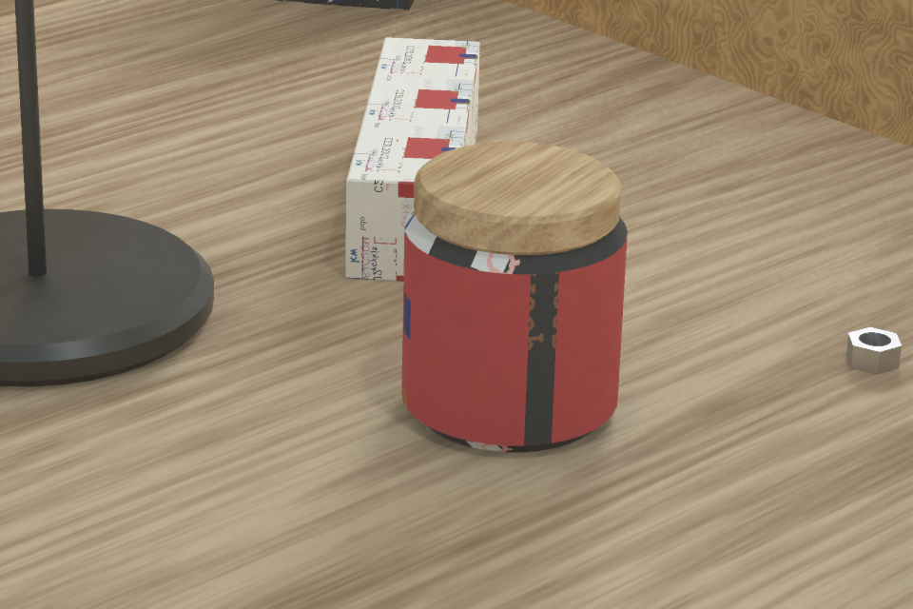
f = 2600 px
What's the as-the-crow-flies distance from the nut at 873,350 to the jar at 513,296, in millimeters?
174 mm
width of the jar, in millimeters?
81 mm
What's the minimum gripper opening that fits around the nut, in millimeters?
21 mm
